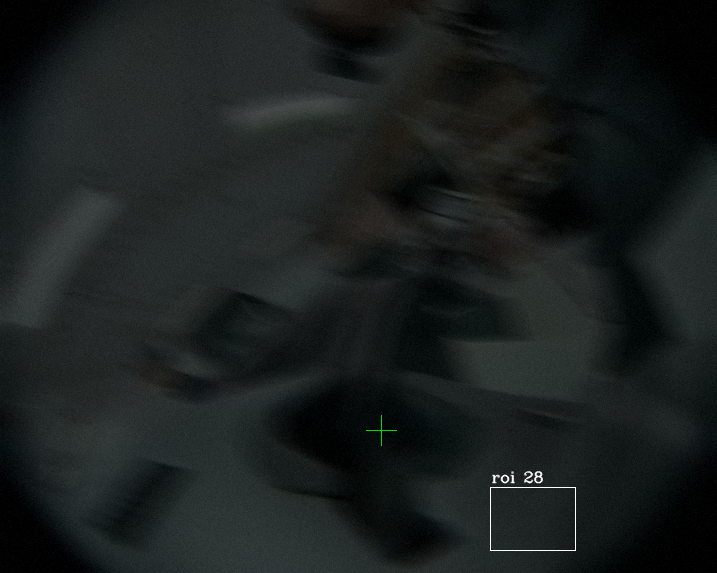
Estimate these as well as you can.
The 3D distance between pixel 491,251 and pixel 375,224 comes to 3.87 m.
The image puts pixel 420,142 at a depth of 2.08 m.
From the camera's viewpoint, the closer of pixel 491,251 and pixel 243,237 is pixel 491,251.
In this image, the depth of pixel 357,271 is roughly 0.98 m.
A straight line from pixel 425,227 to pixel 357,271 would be 2.37 m long.
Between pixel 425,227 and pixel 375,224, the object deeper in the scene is pixel 375,224.
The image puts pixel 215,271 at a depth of 2.77 m.
